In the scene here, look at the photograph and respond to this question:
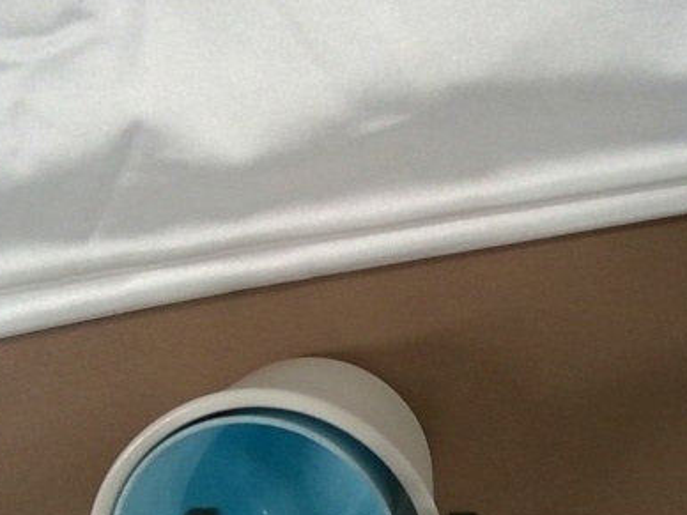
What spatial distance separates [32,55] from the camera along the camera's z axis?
26.3 cm

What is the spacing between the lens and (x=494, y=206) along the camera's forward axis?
0.240m

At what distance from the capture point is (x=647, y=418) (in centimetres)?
23.5

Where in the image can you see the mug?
(335,392)

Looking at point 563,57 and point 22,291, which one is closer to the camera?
point 563,57

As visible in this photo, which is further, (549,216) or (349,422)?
(549,216)

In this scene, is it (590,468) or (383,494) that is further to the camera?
(590,468)

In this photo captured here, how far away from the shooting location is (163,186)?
0.834ft

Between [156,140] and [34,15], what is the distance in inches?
2.59

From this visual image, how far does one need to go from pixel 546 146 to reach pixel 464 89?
3.4 cm

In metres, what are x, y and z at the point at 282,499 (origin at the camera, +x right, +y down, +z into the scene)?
(-0.022, 0.088, 0.244)

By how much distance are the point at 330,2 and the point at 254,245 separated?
9.0cm

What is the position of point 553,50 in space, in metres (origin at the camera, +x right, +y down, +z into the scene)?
(0.072, -0.071, 0.238)

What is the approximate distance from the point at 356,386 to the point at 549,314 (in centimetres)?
7.5

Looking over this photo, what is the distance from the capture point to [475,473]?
0.242m

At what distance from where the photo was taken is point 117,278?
0.255 m

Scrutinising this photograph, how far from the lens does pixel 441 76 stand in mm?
242

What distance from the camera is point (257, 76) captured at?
251 millimetres
